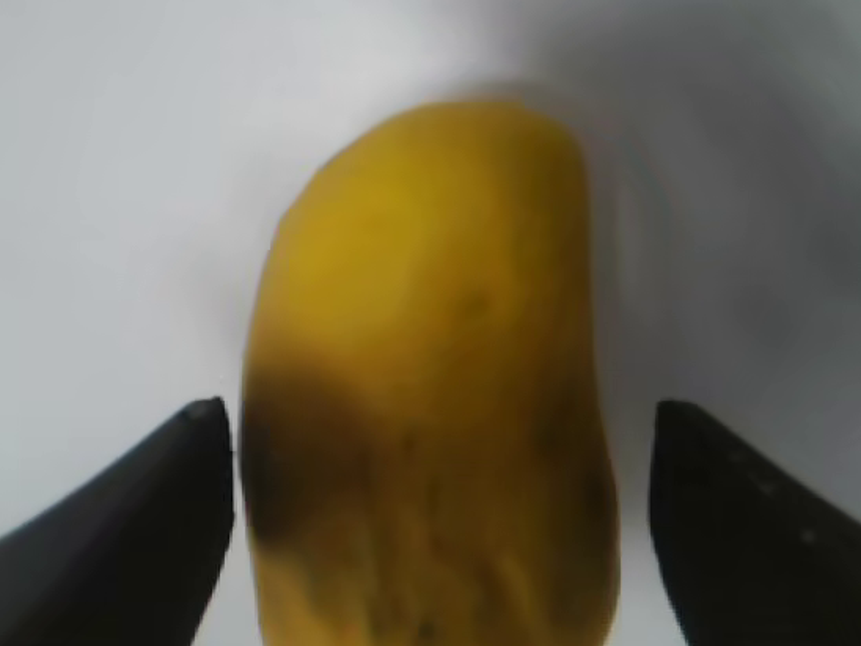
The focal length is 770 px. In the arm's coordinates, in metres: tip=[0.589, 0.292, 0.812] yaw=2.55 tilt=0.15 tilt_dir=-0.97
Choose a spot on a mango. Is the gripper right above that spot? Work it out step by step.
Mango: at (429, 401)
Where the gripper would land: (438, 477)
Error right in the picture ≈ 0.000 m
Error up in the picture ≈ 0.017 m
Picture right, in the arm's axes = (cos(yaw), sin(yaw)) = (cos(2.55), sin(2.55)) = (-0.830, 0.558)
Picture up, in the arm's axes = (-sin(yaw), cos(yaw)) = (-0.558, -0.830)
Move = error right * picture right + error up * picture up = 0.000 * (-0.830, 0.558) + 0.017 * (-0.558, -0.830) = (-0.009, -0.014) m
New position = tip + move = (0.589, 0.292) + (-0.009, -0.014) = (0.580, 0.278) m
Length of the move = sqrt((-0.009)^2 + (-0.014)^2) = 0.017 m
Lined up (within 0.02 m)? 0.017 < 0.02, so yes
